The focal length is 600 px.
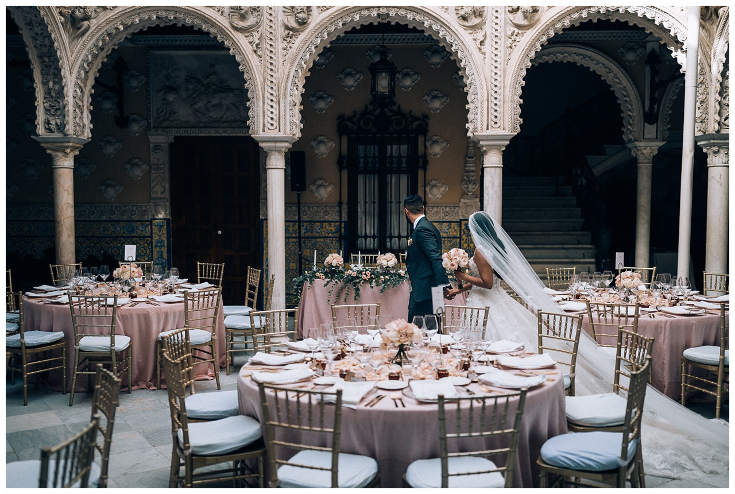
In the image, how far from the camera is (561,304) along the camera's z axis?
232 inches

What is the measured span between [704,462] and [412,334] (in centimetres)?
227

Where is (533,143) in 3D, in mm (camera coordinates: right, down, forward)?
(4063, -2542, 14742)

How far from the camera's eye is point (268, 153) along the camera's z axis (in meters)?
7.57

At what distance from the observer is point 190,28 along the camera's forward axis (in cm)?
938

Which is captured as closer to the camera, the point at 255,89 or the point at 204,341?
the point at 204,341

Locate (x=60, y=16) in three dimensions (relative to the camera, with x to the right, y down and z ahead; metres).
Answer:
(-3.74, -2.79, 7.30)

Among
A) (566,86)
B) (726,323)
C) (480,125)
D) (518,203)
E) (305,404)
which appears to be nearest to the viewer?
(305,404)

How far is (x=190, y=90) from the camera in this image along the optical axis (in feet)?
32.7

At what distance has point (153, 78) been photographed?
998 cm

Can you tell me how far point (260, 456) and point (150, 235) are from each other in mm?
7689

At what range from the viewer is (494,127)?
7340 millimetres

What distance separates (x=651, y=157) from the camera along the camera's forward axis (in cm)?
986

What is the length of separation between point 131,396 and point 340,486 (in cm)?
352

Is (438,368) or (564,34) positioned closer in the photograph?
(438,368)

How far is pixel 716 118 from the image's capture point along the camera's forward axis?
23.4 feet

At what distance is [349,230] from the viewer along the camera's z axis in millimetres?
10219

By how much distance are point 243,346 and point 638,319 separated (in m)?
4.64

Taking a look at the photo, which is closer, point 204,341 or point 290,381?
point 290,381

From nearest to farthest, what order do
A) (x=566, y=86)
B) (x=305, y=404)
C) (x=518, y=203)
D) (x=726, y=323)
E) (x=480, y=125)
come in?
(x=305, y=404), (x=726, y=323), (x=480, y=125), (x=518, y=203), (x=566, y=86)

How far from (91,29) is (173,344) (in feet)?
18.1

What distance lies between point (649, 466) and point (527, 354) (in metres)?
1.09

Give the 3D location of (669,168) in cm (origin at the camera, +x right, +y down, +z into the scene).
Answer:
(645, -169, 1284)
